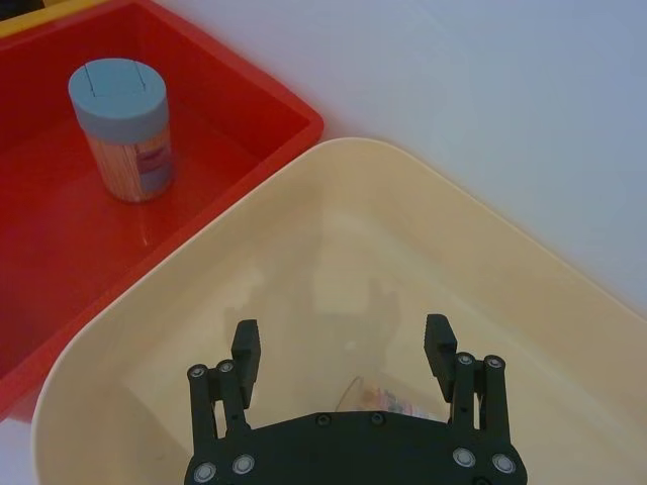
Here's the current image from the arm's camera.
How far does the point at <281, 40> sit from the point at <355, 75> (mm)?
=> 60 millimeters.
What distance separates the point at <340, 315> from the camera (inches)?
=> 10.4 inches.
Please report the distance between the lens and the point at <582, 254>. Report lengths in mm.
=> 234 millimeters.
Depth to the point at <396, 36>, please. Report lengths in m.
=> 0.232 meters.
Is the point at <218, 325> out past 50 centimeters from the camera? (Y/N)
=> N.
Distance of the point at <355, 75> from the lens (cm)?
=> 26.3 centimeters.
